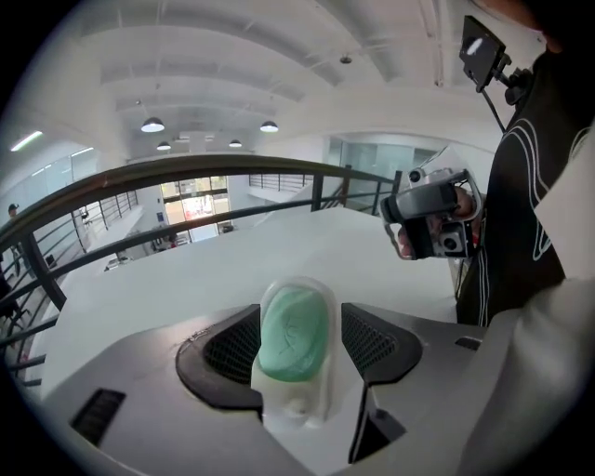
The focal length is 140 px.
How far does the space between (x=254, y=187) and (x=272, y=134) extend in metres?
2.994

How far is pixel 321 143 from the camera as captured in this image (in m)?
3.860

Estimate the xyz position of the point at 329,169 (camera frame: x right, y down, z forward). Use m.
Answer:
(0.185, -0.416, 0.812)

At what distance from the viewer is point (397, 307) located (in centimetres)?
19.8

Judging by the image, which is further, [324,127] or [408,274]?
[324,127]

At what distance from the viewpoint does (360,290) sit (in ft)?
0.770

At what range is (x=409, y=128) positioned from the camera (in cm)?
209.1

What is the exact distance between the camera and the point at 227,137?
482.2 cm

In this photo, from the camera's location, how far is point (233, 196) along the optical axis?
683.3 cm

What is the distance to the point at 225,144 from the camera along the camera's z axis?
4.979 metres

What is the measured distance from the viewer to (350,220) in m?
0.623

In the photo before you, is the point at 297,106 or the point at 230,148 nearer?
the point at 297,106

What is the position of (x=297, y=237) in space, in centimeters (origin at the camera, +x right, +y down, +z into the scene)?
(-0.5, 0.3, 43.0)

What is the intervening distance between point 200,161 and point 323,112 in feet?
14.903

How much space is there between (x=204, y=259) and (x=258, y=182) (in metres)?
7.348

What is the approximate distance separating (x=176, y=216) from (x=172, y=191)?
1.079m

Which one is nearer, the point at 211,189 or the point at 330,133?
the point at 330,133
